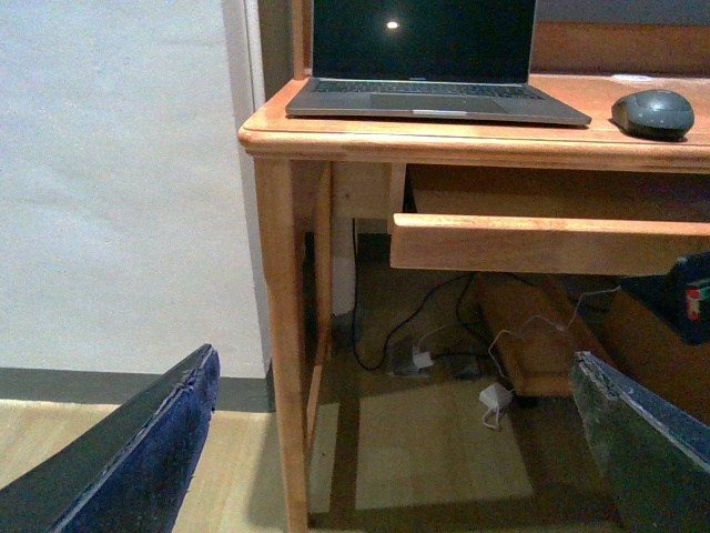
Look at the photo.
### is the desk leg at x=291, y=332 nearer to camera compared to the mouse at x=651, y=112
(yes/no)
No.

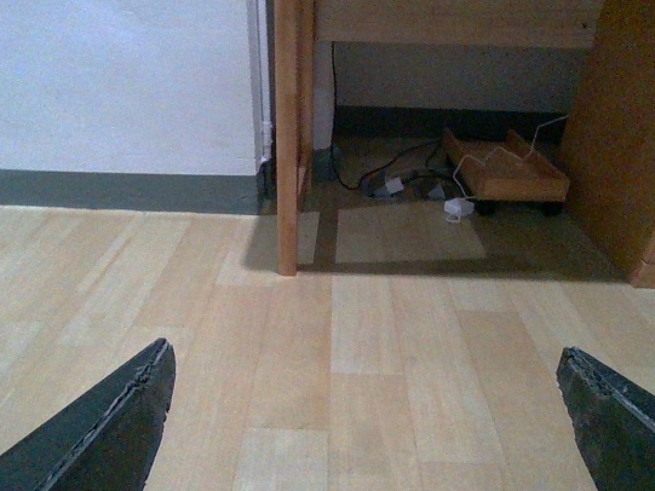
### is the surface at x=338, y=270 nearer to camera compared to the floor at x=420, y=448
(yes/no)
No.

